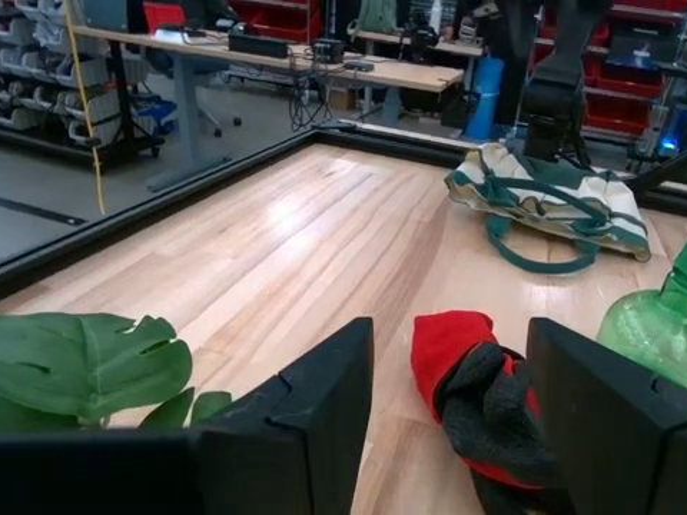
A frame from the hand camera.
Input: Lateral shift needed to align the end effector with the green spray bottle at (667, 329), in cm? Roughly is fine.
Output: 15 centimeters to the right
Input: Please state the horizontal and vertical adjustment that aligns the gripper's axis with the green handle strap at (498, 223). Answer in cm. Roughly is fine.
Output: 9 centimeters to the right, then 8 centimeters down
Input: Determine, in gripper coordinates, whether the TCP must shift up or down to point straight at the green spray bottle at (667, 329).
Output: down
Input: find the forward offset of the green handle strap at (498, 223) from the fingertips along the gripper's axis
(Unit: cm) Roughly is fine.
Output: 42 centimeters
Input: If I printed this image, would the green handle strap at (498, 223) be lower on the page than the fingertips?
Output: no
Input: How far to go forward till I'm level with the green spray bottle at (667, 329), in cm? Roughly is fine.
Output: 16 centimeters
